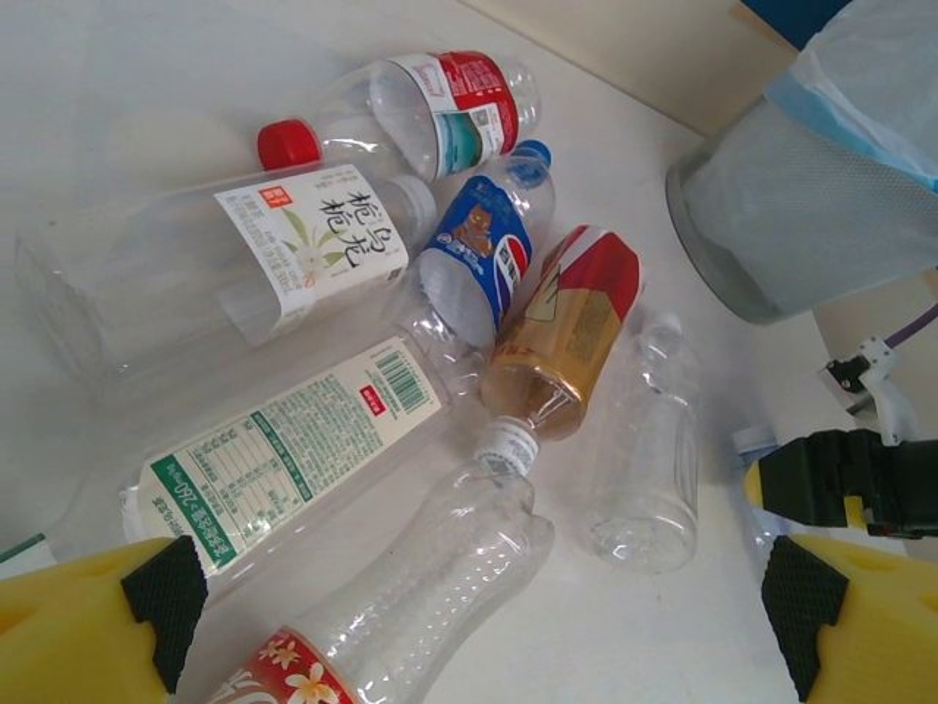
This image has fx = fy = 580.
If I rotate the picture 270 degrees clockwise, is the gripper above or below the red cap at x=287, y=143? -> above
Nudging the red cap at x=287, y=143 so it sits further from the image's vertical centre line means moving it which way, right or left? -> left
